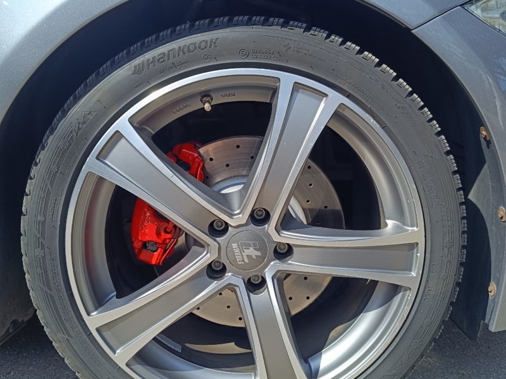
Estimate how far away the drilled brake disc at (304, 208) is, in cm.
60.3
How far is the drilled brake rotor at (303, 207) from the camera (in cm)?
60.3
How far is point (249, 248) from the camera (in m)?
0.524
